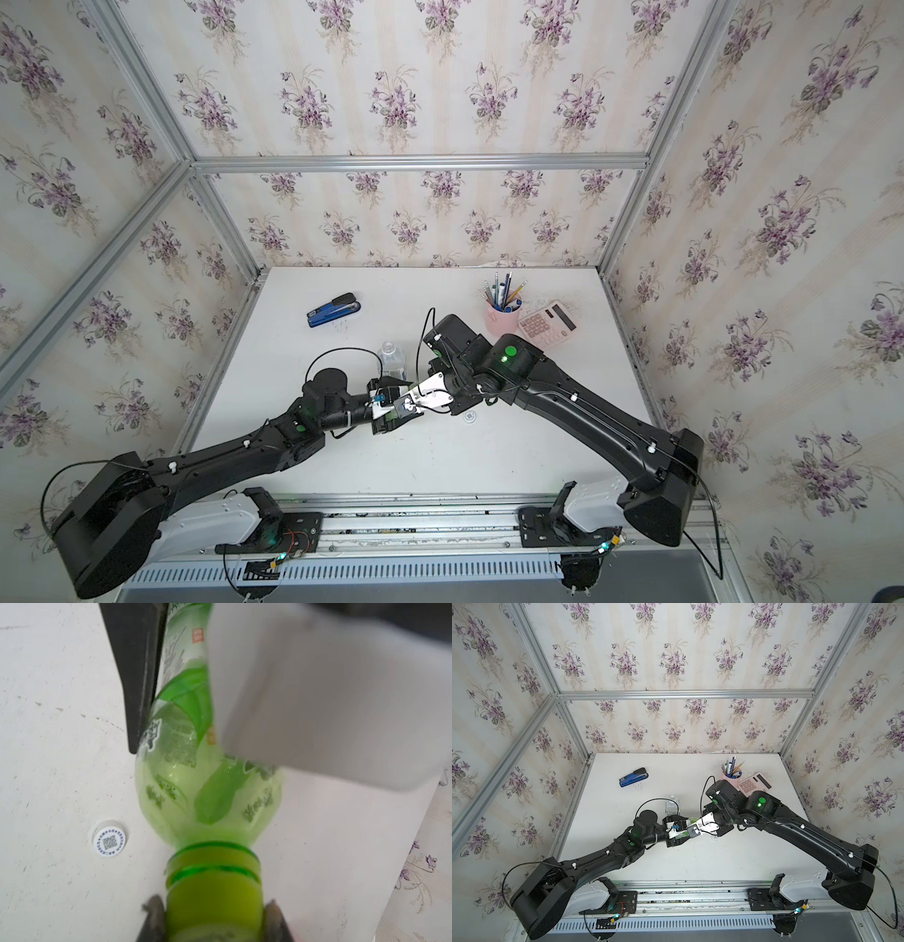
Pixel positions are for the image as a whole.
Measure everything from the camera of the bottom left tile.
Tell me the sideways offset of the white cap located at (x=109, y=841) relative to the end effector. In centimetres, please. Return JSON. Count right as positive. Answer: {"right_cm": -10}
From the tips of the fingers, how far forward along the approach axis is the white cap located at (x=109, y=841) in centimetres? Return JSON. Answer: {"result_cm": 17}
In this camera frame, is the yellow-green cap located at (x=212, y=920) above or below where the gripper is pointing, i.e. should it move up or down? Return JSON. Answer: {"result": "up"}
